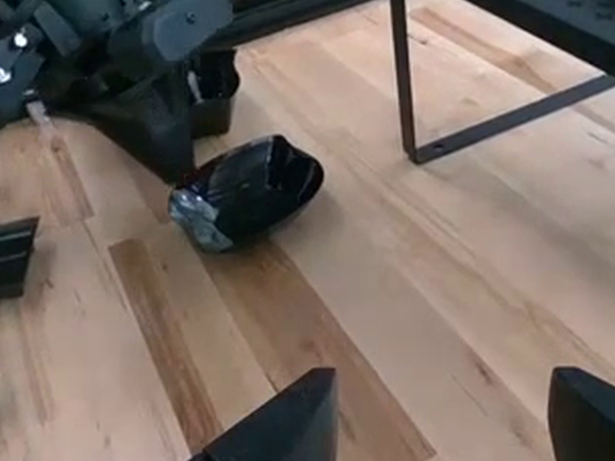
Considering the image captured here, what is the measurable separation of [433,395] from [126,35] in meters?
0.208

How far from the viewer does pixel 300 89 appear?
53.0 centimetres

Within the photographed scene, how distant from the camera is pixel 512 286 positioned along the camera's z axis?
322 mm

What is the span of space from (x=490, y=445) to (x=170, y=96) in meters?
0.250

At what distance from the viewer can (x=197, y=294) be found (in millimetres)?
365

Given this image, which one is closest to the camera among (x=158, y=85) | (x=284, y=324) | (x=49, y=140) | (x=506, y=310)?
(x=506, y=310)

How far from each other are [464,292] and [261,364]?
0.107 meters

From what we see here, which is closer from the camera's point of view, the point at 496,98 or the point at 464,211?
the point at 464,211

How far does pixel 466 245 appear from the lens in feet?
1.155

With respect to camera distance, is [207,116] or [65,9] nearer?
[65,9]

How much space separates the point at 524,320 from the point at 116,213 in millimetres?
271

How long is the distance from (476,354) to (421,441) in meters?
0.052

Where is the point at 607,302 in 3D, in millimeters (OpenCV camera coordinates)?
(146, 34, 301)

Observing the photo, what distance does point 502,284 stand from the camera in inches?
12.79

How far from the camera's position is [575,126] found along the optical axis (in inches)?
16.51

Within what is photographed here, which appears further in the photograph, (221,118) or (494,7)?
(221,118)

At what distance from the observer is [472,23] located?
569 mm

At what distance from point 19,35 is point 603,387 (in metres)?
0.299

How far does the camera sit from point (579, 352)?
0.281 metres

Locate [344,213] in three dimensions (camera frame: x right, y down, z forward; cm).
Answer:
(2.4, -1.0, 39.5)

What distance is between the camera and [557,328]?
0.295 metres

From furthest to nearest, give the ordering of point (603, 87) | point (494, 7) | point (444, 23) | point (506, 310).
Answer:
point (444, 23), point (603, 87), point (506, 310), point (494, 7)

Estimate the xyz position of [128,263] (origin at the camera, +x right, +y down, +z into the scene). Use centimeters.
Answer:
(-10.3, 2.0, 39.8)
